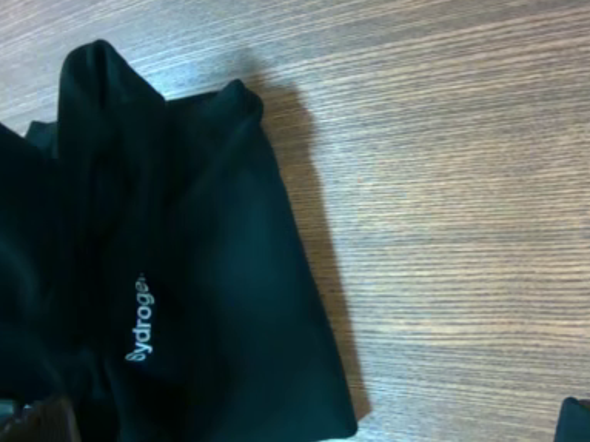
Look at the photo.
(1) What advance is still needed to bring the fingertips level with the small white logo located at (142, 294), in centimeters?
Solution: 14.5
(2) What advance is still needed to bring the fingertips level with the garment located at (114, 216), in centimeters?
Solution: 15.5
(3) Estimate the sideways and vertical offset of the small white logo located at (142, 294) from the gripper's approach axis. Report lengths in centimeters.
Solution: 9.5 left, 6.0 down
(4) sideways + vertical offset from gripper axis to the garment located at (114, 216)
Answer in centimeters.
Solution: 10.6 left, 2.1 down
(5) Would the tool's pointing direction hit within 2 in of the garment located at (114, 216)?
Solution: no
